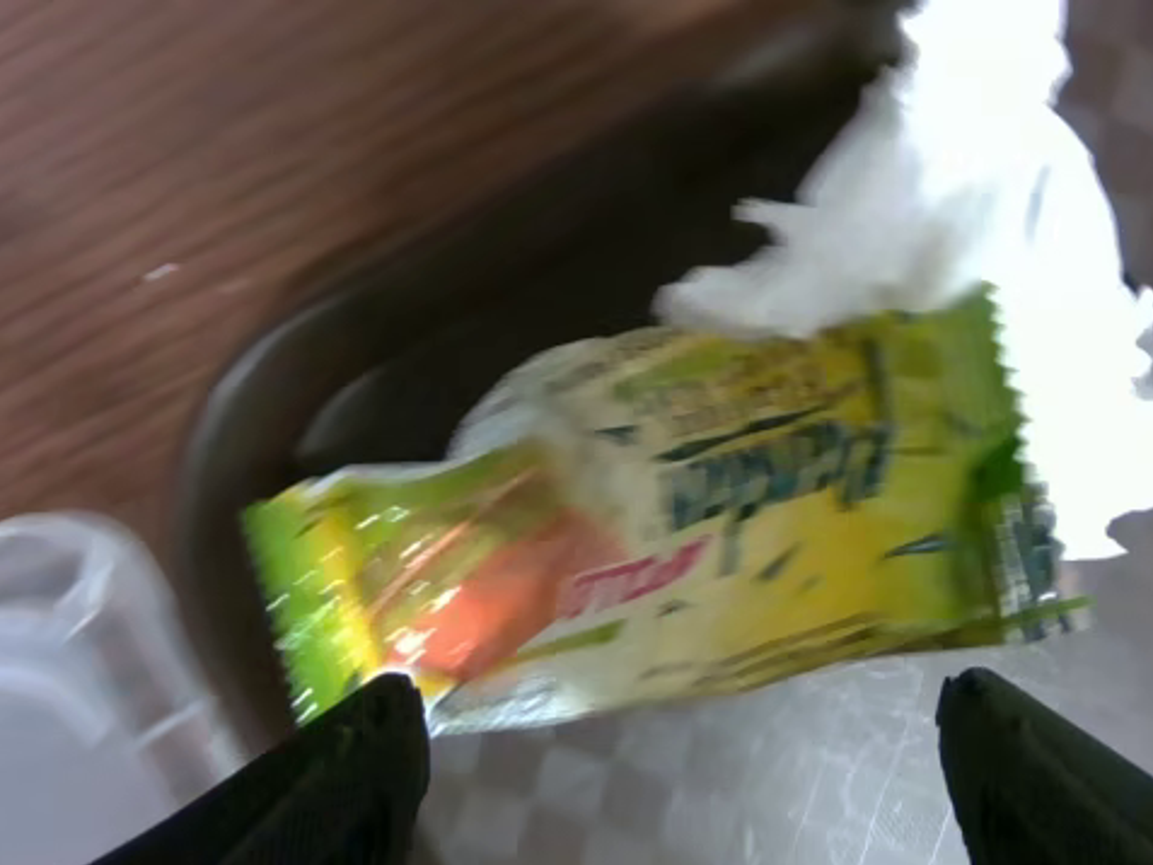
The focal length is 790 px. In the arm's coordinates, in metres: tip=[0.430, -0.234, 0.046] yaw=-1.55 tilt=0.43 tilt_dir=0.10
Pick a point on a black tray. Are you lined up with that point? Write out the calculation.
Black tray: at (351, 387)
Going straight down, the gripper lands at: (671, 694)
Offset right in the picture ~ -0.059 m
Offset up in the picture ~ 0.041 m
Picture right, in the arm's axes = (cos(yaw), sin(yaw)) = (cos(-1.55), sin(-1.55)) = (0.021, -1.000)
Picture up, in the arm's axes = (-sin(yaw), cos(yaw)) = (1.000, 0.021)
Move = offset right * picture right + offset up * picture up = -0.059 * (0.021, -1.000) + 0.041 * (1.000, 0.021) = (0.040, 0.060) m
New position = tip + move = (0.430, -0.234) + (0.040, 0.060) = (0.470, -0.174) m
Distance to move = sqrt(0.040**2 + 0.060**2) = 0.072 m
Lined up (within 0.02 m)? 0.072 >= 0.02, so no
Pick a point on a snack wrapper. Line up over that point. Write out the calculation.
Snack wrapper: at (755, 518)
Going straight down, the gripper lands at: (671, 694)
Offset right in the picture ~ 0.010 m
Offset up in the picture ~ 0.024 m
Picture right, in the arm's axes = (cos(yaw), sin(yaw)) = (cos(-1.55), sin(-1.55)) = (0.021, -1.000)
Picture up, in the arm's axes = (-sin(yaw), cos(yaw)) = (1.000, 0.021)
Move = offset right * picture right + offset up * picture up = 0.010 * (0.021, -1.000) + 0.024 * (1.000, 0.021) = (0.024, -0.009) m
New position = tip + move = (0.430, -0.234) + (0.024, -0.009) = (0.454, -0.243) m
Distance to move = sqrt(0.024**2 + (-0.009)**2) = 0.026 m
Lined up already (within 0.02 m)? 0.026 >= 0.02, so no
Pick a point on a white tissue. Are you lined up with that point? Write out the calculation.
White tissue: at (953, 201)
Going straight down, the gripper lands at: (671, 694)
Offset right in the picture ~ 0.036 m
Offset up in the picture ~ 0.064 m
Picture right, in the arm's axes = (cos(yaw), sin(yaw)) = (cos(-1.55), sin(-1.55)) = (0.021, -1.000)
Picture up, in the arm's axes = (-sin(yaw), cos(yaw)) = (1.000, 0.021)
Move = offset right * picture right + offset up * picture up = 0.036 * (0.021, -1.000) + 0.064 * (1.000, 0.021) = (0.065, -0.035) m
New position = tip + move = (0.430, -0.234) + (0.065, -0.035) = (0.495, -0.269) m
Distance to move = sqrt(0.065**2 + (-0.035)**2) = 0.074 m
Lined up (within 0.02 m)? 0.074 >= 0.02, so no
